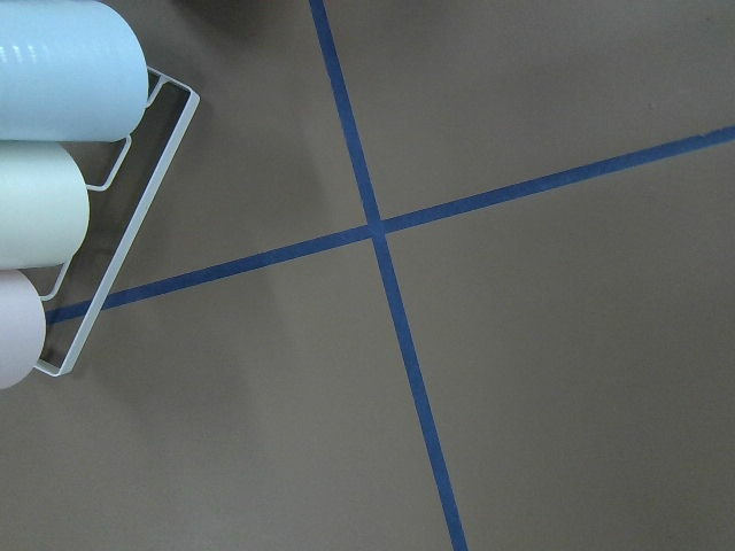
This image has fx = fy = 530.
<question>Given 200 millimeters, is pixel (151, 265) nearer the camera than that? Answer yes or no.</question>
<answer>no</answer>
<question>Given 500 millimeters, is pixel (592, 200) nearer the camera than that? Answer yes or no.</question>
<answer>yes</answer>
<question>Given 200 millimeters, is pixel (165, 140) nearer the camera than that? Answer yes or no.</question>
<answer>no</answer>
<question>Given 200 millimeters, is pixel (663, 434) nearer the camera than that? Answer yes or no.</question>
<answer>no</answer>
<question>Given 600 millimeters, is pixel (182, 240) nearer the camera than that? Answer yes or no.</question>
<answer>yes</answer>
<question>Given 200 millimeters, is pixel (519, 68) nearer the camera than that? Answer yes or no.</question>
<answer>no</answer>
